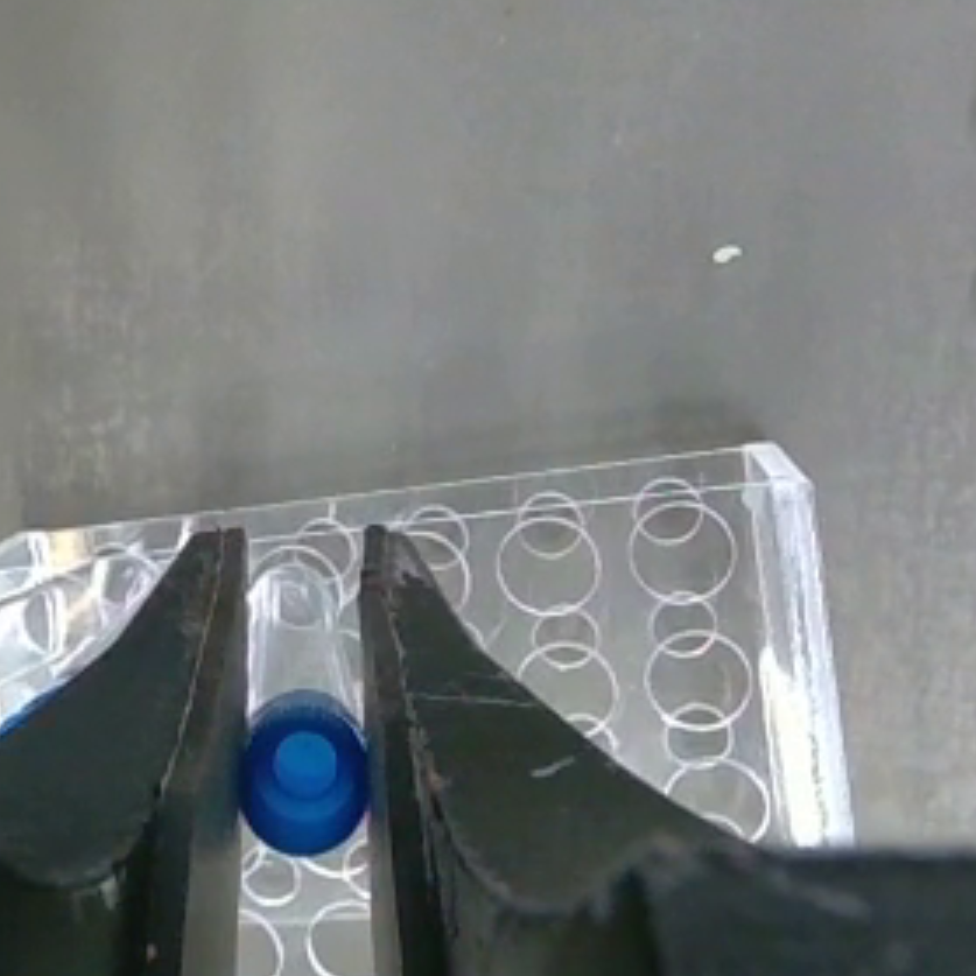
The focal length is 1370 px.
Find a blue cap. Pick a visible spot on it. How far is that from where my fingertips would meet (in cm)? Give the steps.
Where the fingertips would meet: pixel (306, 570), depth: about 14.9 cm
Blue cap: pixel (306, 778), depth: about 12.0 cm
Ahead = object depth - fingertip depth = 12.0 - 14.9 = -2.9 cm
Right of the fingertips: about 0.0 cm
Down from the fingertips: about 1.5 cm
Distance = sqrt(ahead^2 + right^2 + down^2) = sqrt((-2.9)^2 + 0.0^2 + 1.5^2) = 3.3 cm
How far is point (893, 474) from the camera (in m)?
0.217
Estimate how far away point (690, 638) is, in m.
0.222
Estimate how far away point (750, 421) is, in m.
0.221
